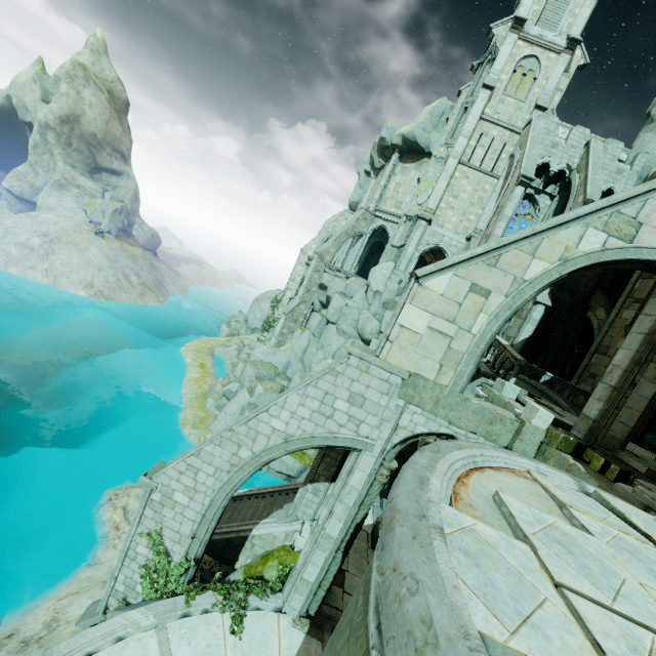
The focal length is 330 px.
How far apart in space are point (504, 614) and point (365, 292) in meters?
26.2

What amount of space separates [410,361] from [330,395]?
2192 mm

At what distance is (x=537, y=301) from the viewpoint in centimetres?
2006

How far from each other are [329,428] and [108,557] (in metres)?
12.1

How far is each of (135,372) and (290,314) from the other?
15.0 meters

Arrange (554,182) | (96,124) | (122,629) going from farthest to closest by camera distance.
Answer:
1. (96,124)
2. (554,182)
3. (122,629)

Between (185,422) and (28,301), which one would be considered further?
(28,301)

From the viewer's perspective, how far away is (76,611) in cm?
1070

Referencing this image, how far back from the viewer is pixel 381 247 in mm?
44000

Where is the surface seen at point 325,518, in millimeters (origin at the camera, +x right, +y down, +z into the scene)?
(-70, 5185, 8945)

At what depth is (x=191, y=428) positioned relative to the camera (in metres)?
23.4

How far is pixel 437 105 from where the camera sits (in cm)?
3020

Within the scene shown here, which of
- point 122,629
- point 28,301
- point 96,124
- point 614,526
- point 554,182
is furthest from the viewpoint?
point 96,124

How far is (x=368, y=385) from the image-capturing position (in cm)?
828

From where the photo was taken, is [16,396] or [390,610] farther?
[16,396]

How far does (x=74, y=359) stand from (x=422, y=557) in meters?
40.6

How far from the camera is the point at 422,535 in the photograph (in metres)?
1.82

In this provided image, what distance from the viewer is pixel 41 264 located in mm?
38250

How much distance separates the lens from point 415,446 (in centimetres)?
2127

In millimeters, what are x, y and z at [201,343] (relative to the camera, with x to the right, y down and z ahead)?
(-15257, 1915, 39531)

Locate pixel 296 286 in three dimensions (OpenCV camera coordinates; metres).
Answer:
(-3.66, -4.86, 38.44)

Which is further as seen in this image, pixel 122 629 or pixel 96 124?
pixel 96 124

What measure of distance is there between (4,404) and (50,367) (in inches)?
276
